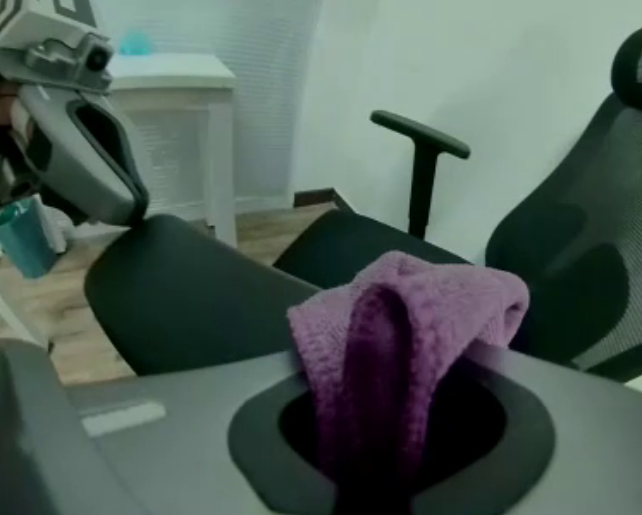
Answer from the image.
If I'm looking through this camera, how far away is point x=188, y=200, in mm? 1297
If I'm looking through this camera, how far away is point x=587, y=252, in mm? 228
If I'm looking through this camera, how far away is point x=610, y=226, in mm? 202
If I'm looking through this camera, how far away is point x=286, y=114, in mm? 1203
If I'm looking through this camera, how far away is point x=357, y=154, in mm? 1269
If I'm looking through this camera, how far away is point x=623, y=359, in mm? 134
